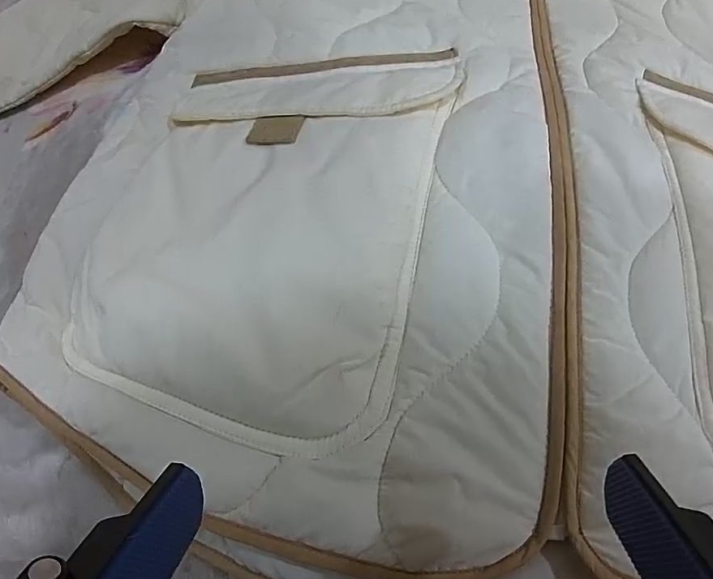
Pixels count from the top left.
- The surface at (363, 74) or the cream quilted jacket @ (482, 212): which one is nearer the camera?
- The cream quilted jacket @ (482, 212).
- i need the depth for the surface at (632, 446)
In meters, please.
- Roughly 0.153 meters.
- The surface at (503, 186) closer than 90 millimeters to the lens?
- Nope.
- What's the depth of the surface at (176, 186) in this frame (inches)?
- Roughly 9.6 inches.
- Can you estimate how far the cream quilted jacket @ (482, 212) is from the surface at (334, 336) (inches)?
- Roughly 3.2 inches.
